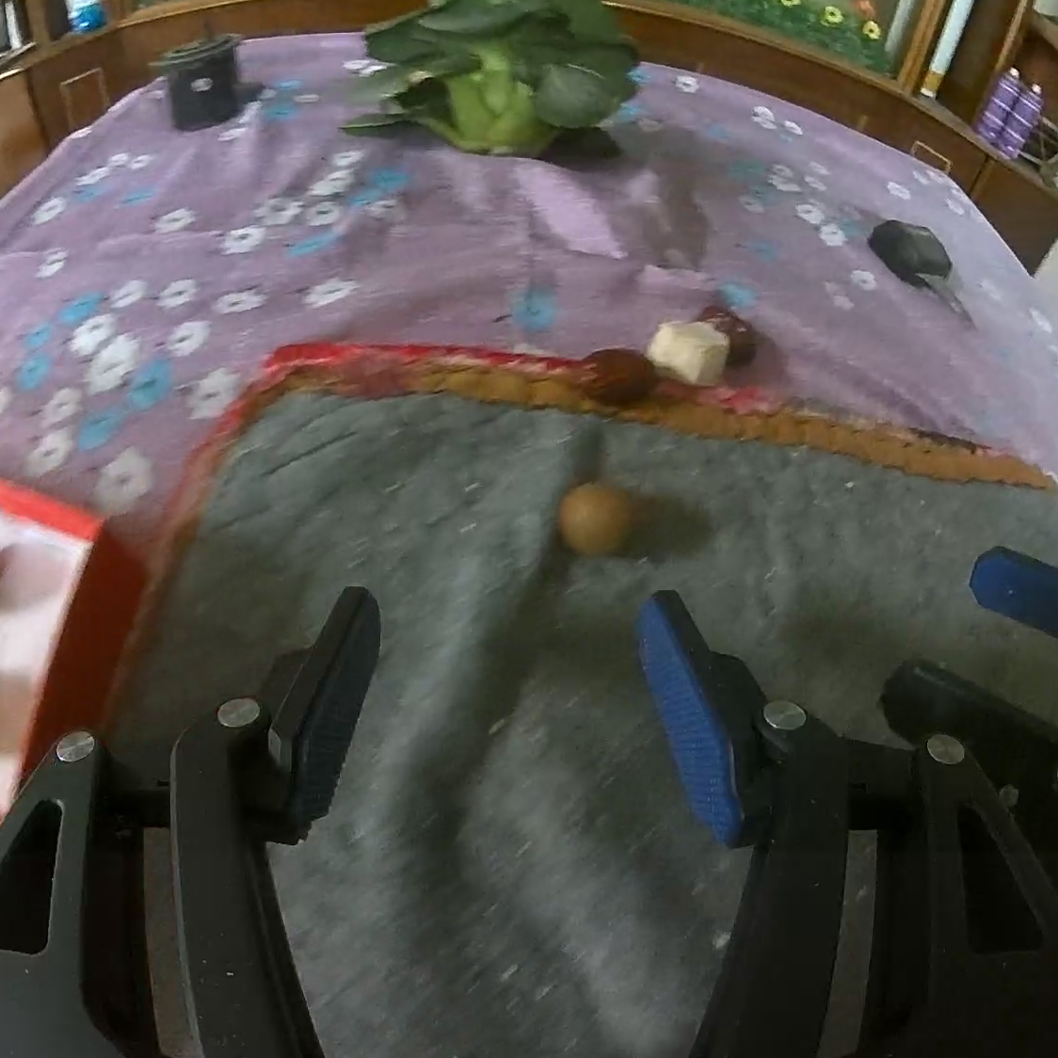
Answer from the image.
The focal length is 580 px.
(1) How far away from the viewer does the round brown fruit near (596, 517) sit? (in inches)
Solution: That's 6.0 inches.
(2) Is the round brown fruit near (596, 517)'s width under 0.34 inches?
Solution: nope
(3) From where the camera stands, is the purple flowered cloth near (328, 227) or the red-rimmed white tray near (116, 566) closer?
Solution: The red-rimmed white tray, by the look of it.
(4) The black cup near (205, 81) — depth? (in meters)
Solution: Close to 0.301 meters.
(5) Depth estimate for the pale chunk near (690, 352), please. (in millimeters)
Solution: Its depth is about 192 millimeters.
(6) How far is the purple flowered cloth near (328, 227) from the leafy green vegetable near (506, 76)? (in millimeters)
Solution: That's roughly 127 millimeters.
